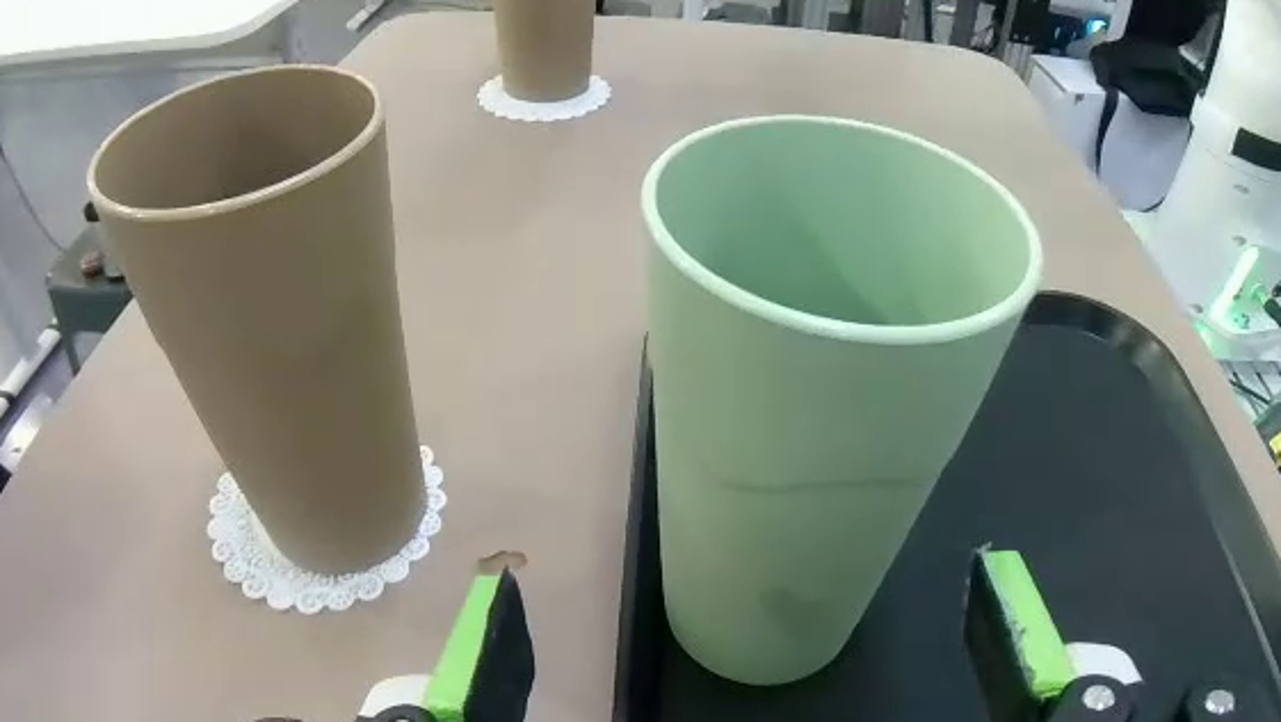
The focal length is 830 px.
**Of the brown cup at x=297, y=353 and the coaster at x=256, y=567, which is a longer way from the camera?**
the coaster

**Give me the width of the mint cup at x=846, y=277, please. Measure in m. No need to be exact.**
0.07 m

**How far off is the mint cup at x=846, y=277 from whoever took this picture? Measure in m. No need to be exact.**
0.23 m

